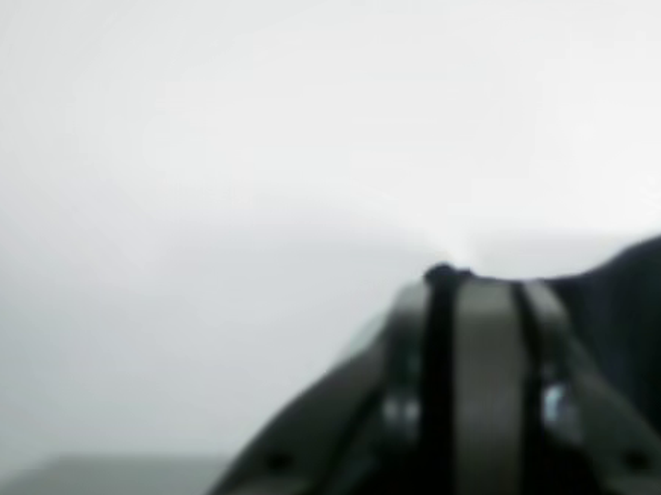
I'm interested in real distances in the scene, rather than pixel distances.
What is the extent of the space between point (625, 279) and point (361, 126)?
4.9 centimetres

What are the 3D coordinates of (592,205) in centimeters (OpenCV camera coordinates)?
(4.1, -0.7, 12.6)

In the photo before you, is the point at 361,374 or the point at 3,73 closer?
the point at 361,374

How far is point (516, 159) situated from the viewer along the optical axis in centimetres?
13.1

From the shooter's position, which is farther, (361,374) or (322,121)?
(322,121)

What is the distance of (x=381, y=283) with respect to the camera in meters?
0.132

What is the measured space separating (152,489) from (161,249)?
0.129 ft

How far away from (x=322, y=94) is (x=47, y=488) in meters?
0.078

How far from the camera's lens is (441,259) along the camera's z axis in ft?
0.428

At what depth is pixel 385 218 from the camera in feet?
0.440

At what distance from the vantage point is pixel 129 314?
0.465ft

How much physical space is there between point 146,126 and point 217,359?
41 mm

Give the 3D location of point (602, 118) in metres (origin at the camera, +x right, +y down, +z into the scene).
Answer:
(0.043, -0.020, 0.129)

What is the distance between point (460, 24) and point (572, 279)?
0.150 feet

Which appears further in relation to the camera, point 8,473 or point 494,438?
point 8,473

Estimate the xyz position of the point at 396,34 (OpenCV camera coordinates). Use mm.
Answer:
(12, -34, 139)

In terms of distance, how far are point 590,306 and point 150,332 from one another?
2.79 inches

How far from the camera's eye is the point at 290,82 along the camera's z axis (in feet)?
0.467

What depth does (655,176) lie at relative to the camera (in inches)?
4.91

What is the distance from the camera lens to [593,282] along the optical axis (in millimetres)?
121

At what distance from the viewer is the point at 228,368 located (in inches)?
5.35
